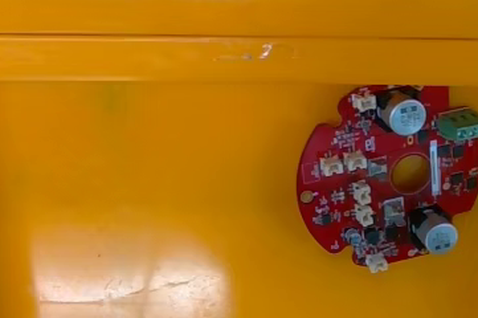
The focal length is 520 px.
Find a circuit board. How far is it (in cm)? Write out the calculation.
Position in the image: (344, 184)
Edge pixels: (319, 241), (437, 122)
Apparent span = √((437 − 319)² + (241 − 122)²) = 168 px
Physical span ≈ 7.7 cm
Depth = focal length × physical span / apparent span = 520 × 7.7 / 168 = 23.8 cm
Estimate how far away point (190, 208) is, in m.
0.252
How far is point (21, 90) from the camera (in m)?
0.232
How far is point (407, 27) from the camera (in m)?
0.160
